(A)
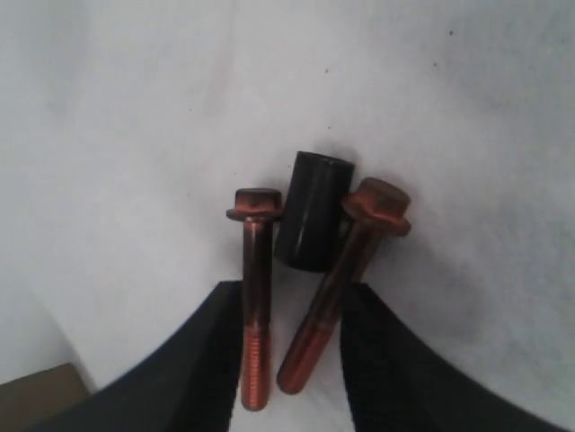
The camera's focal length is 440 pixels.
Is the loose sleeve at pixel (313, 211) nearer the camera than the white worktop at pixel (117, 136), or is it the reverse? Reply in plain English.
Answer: It looks like the loose sleeve is nearer.
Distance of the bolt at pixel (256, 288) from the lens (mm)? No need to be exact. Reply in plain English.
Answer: 141 millimeters or so.
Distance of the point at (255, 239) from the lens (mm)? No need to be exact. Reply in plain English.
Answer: 138 millimeters.
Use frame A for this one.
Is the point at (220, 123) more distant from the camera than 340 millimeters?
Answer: no
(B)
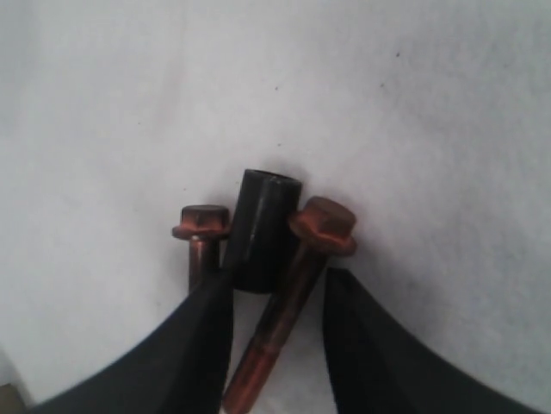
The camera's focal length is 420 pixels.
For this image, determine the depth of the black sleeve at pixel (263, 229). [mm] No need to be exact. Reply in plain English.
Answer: Roughly 113 millimeters from the viewpoint.
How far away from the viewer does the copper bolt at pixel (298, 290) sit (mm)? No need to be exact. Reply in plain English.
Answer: About 112 millimeters from the camera.
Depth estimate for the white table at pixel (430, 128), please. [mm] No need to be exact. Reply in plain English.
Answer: Estimated at 113 millimeters.
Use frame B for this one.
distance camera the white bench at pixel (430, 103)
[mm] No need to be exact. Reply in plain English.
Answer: Maybe 113 millimeters.
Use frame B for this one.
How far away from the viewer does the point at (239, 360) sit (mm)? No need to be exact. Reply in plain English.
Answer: Around 134 millimeters.
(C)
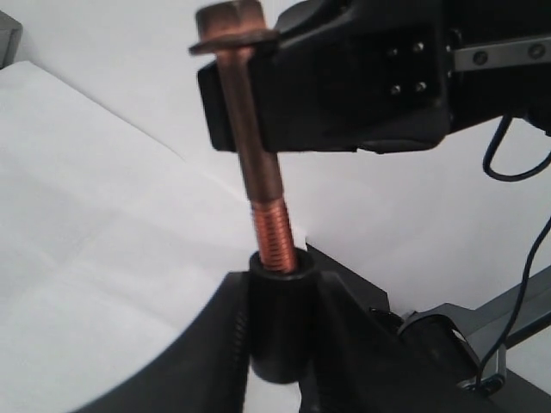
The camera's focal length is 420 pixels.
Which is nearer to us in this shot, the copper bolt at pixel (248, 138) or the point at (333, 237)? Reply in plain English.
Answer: The copper bolt at pixel (248, 138) is nearer.
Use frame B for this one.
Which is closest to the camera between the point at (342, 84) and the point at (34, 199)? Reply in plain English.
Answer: Looks like the point at (342, 84).
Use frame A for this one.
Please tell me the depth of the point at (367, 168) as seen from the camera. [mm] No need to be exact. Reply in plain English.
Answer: About 135 millimeters.
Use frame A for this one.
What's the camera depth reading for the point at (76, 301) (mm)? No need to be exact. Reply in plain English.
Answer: Looks like 209 millimeters.
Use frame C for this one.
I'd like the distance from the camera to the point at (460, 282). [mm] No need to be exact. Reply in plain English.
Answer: Estimated at 738 millimeters.
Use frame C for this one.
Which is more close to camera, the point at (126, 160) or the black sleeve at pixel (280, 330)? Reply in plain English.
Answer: The black sleeve at pixel (280, 330) is closest.
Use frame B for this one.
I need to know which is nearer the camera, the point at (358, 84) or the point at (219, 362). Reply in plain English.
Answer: It's the point at (219, 362).
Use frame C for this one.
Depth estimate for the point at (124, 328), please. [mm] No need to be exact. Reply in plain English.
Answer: I'd say 434 millimeters.
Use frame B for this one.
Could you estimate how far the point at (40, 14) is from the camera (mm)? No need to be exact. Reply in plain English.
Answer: That's 185 millimeters.
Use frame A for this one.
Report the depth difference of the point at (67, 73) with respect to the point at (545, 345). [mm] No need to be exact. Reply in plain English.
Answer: by 97 millimeters
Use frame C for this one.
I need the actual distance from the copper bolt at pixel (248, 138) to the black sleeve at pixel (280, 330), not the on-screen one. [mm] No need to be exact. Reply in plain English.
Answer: Looks like 47 millimeters.
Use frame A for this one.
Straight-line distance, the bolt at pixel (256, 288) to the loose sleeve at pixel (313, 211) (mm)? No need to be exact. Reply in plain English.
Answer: It comes to 33 millimeters.
